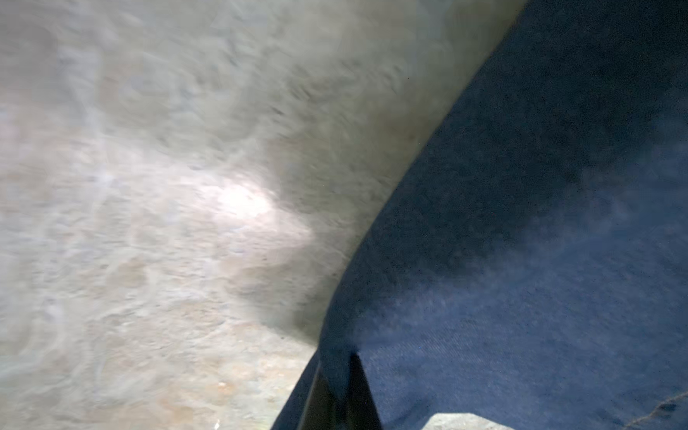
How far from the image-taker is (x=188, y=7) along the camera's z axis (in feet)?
0.213

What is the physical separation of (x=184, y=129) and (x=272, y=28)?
1.56 inches

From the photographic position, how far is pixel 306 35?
2.77 inches

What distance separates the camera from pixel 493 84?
0.077m

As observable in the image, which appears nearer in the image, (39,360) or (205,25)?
(205,25)

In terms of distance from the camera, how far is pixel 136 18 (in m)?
0.065

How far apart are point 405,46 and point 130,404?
0.253 m

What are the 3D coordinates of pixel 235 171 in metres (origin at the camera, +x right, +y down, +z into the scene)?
(-0.038, -0.014, 0.090)

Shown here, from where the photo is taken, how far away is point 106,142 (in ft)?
0.266

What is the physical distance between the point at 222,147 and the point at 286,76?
0.031 metres

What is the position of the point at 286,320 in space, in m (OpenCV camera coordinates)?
(-0.030, 0.052, 0.136)

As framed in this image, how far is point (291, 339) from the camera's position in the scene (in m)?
0.145

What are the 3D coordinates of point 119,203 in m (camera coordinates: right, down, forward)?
(-0.082, -0.004, 0.093)

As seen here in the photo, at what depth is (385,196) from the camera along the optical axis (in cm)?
10.0

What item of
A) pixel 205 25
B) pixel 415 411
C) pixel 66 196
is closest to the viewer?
pixel 205 25

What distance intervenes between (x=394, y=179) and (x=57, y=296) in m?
0.157

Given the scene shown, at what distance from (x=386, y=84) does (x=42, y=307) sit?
178 mm

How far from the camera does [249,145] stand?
0.279ft

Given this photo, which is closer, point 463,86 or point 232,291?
point 463,86

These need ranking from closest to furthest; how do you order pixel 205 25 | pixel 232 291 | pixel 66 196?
pixel 205 25, pixel 66 196, pixel 232 291

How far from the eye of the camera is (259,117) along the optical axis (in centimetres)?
8.1

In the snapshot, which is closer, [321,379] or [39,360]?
[321,379]
